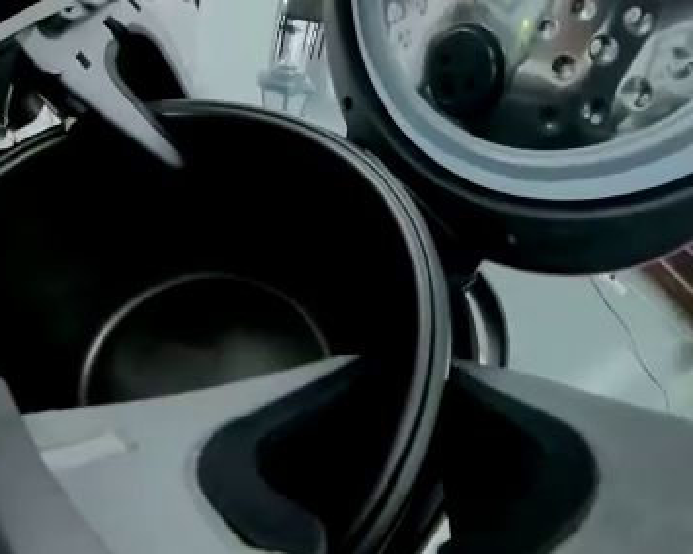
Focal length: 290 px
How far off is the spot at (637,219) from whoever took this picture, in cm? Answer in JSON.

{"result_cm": 6.7}

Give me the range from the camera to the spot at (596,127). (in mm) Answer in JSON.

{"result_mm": 72}

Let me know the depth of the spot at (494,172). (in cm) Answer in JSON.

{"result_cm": 11.6}

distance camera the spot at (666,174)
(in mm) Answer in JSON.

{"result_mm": 54}

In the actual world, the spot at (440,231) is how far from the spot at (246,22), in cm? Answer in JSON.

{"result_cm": 111.5}

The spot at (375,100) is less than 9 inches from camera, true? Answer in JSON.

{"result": true}

